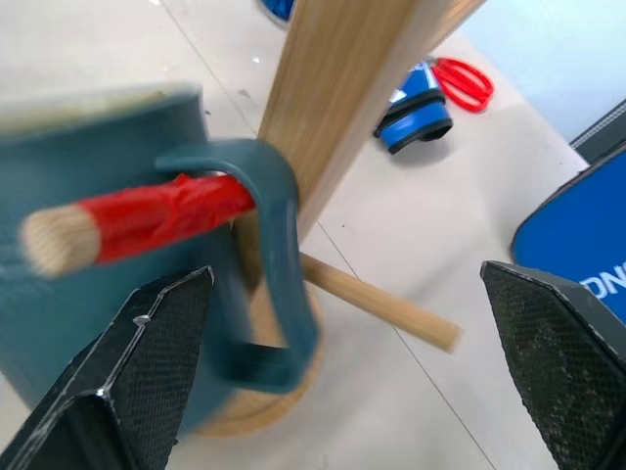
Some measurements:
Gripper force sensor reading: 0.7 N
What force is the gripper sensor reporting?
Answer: The gripper force sensor reports 0.7 N.
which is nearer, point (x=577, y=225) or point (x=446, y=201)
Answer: point (x=577, y=225)
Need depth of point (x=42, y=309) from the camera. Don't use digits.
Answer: nine centimetres
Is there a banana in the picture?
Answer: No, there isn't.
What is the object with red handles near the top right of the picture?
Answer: It is a pair of scissors.
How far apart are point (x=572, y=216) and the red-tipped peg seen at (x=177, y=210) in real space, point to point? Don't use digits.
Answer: thirty-one centimetres
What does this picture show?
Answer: A teal mug hangs by its handle on a red-wrapped peg of a wooden stand, with black gripper fingers on both sides and scissors and blue items on the white surface behind.
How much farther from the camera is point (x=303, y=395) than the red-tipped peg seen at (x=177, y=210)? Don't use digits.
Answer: sixteen centimetres
